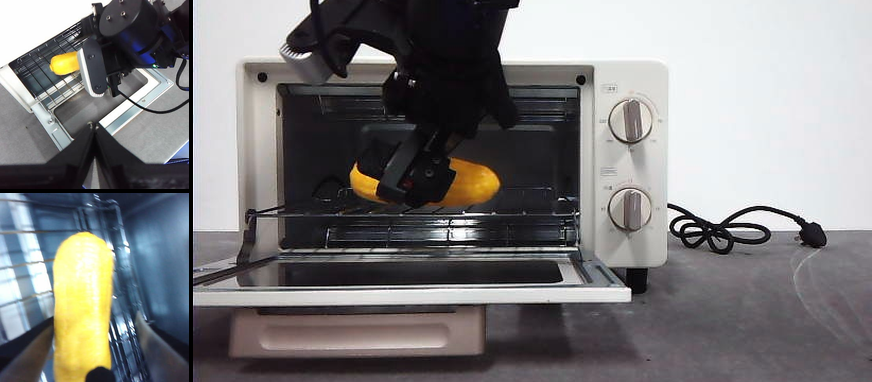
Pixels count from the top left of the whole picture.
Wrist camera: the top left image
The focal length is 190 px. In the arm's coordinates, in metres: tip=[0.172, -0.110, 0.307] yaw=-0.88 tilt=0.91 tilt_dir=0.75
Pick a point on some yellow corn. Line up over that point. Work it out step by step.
Yellow corn: at (63, 64)
Spot straight below the gripper: (106, 182)
Error right in the image: about -0.068 m
Error up in the image: about 0.182 m
Image right, in the arm's axes = (cos(yaw), sin(yaw)) = (cos(-0.88), sin(-0.88)) = (0.637, -0.771)
Image up, in the arm's axes = (-sin(yaw), cos(yaw)) = (0.771, 0.637)
Move = error right * image right + error up * image up = -0.068 * (0.637, -0.771) + 0.182 * (0.771, 0.637) = (0.097, 0.168) m
Goal = tip + move = (0.172, -0.110) + (0.097, 0.168) = (0.269, 0.058) m
Distance to move = sqrt(0.097^2 + 0.168^2) = 0.194 m
Lined up before the move (within 0.02 m)? 0.194 >= 0.02, so no
